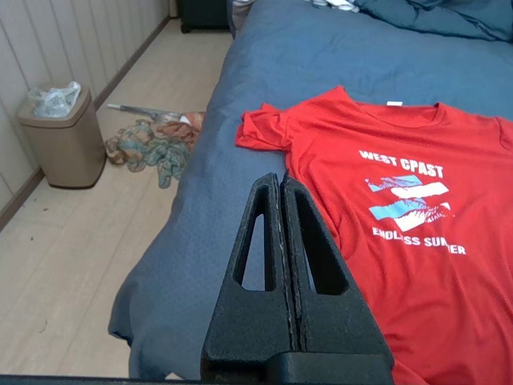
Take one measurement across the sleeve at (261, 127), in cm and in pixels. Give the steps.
Actual size ≈ 7.2 cm
Opposite edges: (238, 127), (286, 127)
Size in pixels = 286 − 238 = 48 px
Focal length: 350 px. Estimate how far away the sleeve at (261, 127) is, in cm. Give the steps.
Depth = focal length × actual size ÷ size in pixels = 350 × 7.2 ÷ 48 = 52.5 cm
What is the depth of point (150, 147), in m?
1.29
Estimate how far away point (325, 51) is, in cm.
78.4
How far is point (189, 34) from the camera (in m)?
2.00
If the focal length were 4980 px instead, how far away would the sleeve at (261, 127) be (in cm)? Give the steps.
Depth = focal length × actual size ÷ size in pixels = 4980 × 7.2 ÷ 48 = 747.0 cm
